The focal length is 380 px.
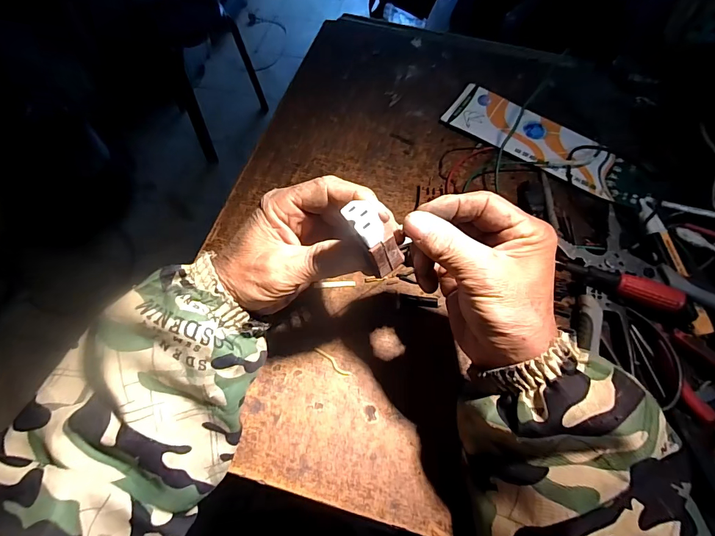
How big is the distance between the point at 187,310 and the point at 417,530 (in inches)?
9.39

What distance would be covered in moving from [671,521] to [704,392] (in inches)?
7.53

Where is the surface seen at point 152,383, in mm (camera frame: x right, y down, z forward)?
(-139, 79, 261)

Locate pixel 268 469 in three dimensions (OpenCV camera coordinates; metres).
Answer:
(-0.072, 0.162, 0.308)

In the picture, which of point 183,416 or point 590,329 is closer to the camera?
point 183,416

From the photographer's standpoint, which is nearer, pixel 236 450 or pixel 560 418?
pixel 560 418

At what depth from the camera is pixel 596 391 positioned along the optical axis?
8.31 inches

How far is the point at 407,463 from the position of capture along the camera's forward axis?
0.31 m

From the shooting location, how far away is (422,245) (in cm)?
24.4

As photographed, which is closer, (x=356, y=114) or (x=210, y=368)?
(x=210, y=368)

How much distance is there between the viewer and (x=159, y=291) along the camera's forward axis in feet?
0.86

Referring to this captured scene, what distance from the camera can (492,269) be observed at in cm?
22.8

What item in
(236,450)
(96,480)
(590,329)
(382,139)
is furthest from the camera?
(382,139)

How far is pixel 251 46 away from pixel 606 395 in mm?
2025

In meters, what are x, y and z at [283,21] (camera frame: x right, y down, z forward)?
(-0.378, -1.257, 1.951)

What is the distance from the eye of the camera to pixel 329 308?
0.37 m

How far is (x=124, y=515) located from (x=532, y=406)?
271mm

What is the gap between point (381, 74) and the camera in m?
0.52

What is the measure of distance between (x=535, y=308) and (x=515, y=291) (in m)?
0.02

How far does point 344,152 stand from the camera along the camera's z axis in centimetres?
45.9

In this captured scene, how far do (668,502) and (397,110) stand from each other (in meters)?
0.45

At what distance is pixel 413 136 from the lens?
47.3 centimetres

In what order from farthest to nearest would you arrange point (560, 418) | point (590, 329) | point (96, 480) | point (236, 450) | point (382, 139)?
point (382, 139)
point (590, 329)
point (236, 450)
point (96, 480)
point (560, 418)
